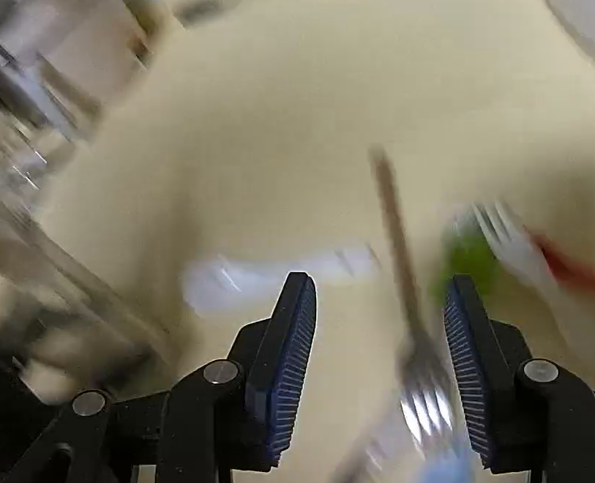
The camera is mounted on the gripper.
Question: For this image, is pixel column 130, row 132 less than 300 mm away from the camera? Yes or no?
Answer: no

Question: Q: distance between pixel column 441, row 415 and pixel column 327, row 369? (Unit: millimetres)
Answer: 74 mm

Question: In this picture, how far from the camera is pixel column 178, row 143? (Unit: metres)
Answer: 0.442 m

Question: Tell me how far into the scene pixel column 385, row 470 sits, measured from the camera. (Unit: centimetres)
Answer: 22.5 cm

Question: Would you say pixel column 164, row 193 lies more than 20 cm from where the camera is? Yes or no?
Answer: yes

